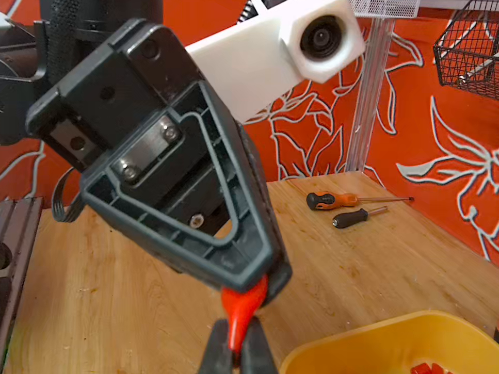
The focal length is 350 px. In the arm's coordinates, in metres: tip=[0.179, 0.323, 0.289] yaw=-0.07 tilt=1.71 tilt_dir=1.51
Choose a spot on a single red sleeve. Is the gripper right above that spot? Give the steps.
Single red sleeve: at (239, 315)
Going straight down, the gripper lands at: (239, 336)
Error right in the image ≈ -0.001 m
Error up in the image ≈ 0.000 m
Image right, in the arm's axes = (cos(yaw), sin(yaw)) = (cos(-0.07), sin(-0.07)) = (0.998, -0.070)
Image up, in the arm's axes = (-sin(yaw), cos(yaw)) = (0.070, 0.998)
Move = error right × image right + error up × image up = -0.001 × (0.998, -0.070) + 0.000 × (0.070, 0.998) = (-0.001, 0.000) m
New position = tip + move = (0.179, 0.323) + (-0.001, 0.000) = (0.178, 0.323) m
Length of the move = √((-0.001)² + 0.000²) = 0.001 m
Lined up (within 0.02 m)? 0.001 < 0.02, so yes
